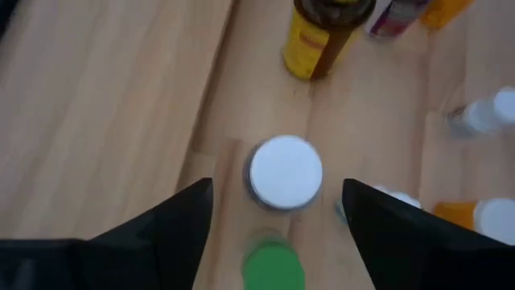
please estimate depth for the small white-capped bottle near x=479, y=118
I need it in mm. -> 267 millimeters
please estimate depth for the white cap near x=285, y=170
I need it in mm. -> 178 millimeters
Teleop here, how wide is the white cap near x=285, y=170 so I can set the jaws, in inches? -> 2.0 inches
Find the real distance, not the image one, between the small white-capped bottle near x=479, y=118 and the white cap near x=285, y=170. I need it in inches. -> 9.2 inches
